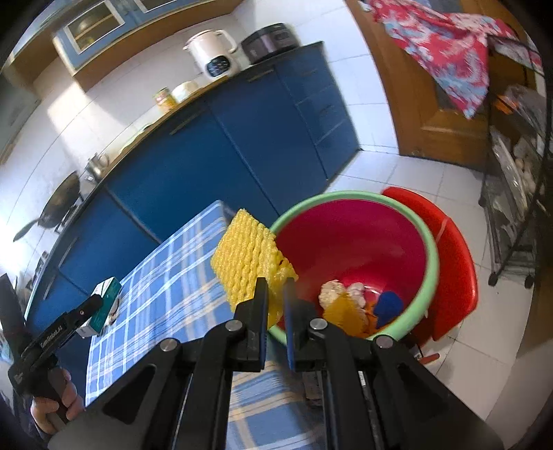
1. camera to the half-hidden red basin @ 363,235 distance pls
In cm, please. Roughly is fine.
35cm.
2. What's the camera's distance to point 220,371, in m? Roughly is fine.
0.05m.
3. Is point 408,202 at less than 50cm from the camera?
Yep.
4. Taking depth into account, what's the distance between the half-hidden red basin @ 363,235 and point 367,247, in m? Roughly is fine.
0.03m.
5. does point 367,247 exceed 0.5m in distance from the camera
Nope.
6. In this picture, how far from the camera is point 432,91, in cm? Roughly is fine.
63cm.
